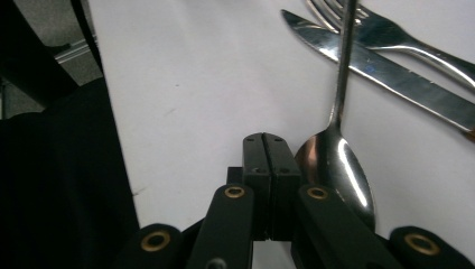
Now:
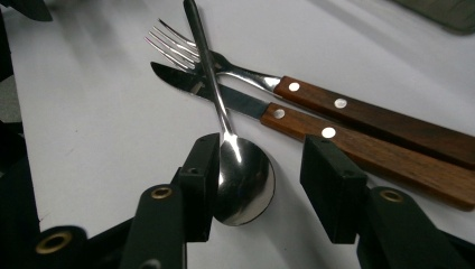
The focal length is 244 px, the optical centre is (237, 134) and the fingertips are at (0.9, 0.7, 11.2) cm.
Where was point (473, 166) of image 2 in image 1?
out of view
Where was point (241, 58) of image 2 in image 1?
[423, 33]
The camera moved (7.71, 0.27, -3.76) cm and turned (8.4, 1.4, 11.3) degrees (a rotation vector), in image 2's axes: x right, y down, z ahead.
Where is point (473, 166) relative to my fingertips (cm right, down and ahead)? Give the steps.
Match in image 1: out of view, so can't triangulate
Depth ≈ 10.0 cm
Right of the camera = (x - centre x) × depth / focal length = (473 - 237) × 10.0 / 244 = 9.7 cm
Down from the camera = (y - centre y) × depth / focal length = (166 - 134) × 10.0 / 244 = 1.3 cm
Offset = (right, down, depth) - fingertips = (9.7, 1.3, 10.0) - (0.9, 0.7, 11.2) = (8.8, 0.6, -1.2) cm
Between the fingers? no
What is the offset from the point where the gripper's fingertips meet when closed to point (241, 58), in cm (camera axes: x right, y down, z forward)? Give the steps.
Match in image 1: (423, 33)
Lens distortion: small
Without the rotation = (423, 33) rotated by (-8.4, -1.4, -11.3) degrees = (386, 43)
Shift in x = 386 - 241 = 145 px
Pixels from centre = 386 - 237 = 149 px
Depth = (focal length × move right - pixels from centre × move ahead) / shift = (244 × 7.71 - 149 × (-3.76)) / 145 = (1881.24 - (-560.24)) / 145 = 2441.48 / 145 = 16.8 cm
Right of the camera = (x - centre x) × depth / focal length = (241 - 237) × 16.8 / 244 = 0.3 cm
Down from the camera = (y - centre y) × depth / focal length = (58 - 134) × 16.8 / 244 = -5.2 cm
Offset = (right, down, depth) - fingertips = (0.3, -5.2, 16.8) - (0.9, 0.7, 11.2) = (-0.6, -5.9, 5.6) cm
Between the fingers? no
